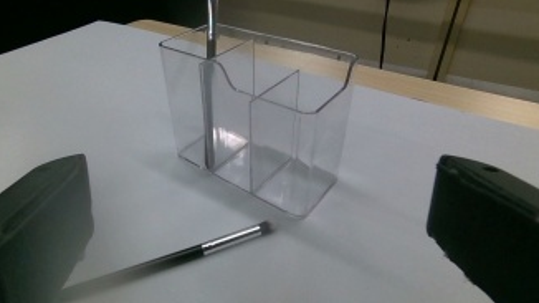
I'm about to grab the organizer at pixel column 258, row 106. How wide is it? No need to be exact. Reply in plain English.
Around 13 cm across.

